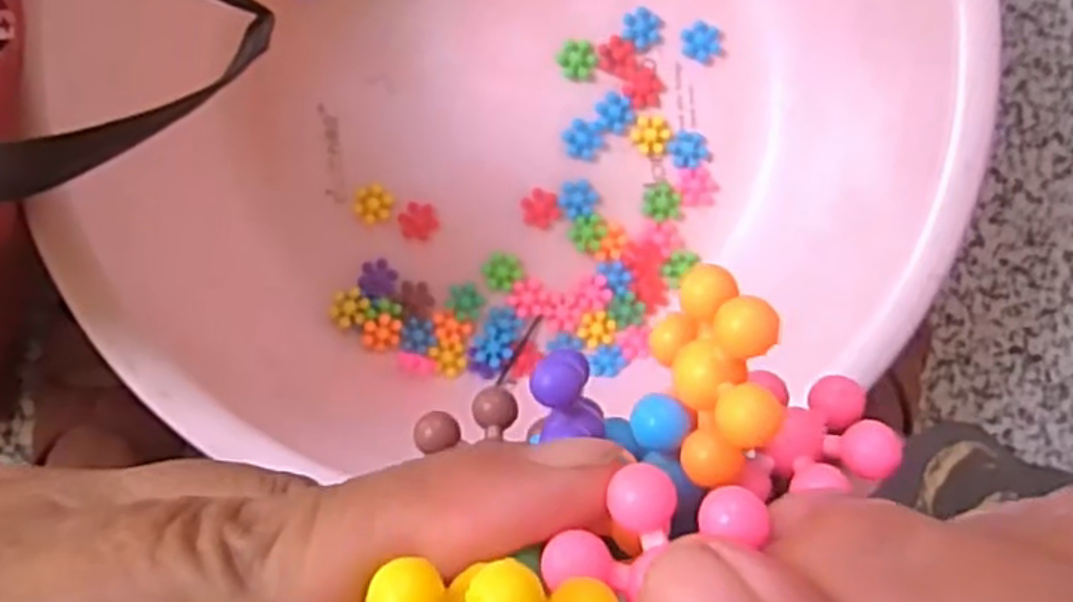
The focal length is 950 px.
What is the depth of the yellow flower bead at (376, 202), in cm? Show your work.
Edge pixels: (352, 204), (395, 204)
Actual size ≈ 2.8 cm
Size in pixels = 395 − 352 = 43 px
Depth = focal length × actual size ÷ size in pixels = 950 × 2.8 ÷ 43 = 61.9 cm
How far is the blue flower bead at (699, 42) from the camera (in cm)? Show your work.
Edge pixels: (701, 20), (702, 64)
Actual size ≈ 3.0 cm
Size in pixels = √((702 − 701)² + (64 − 20)²) = 44 px
Depth = focal length × actual size ÷ size in pixels = 950 × 3.0 ÷ 44 = 64.8 cm
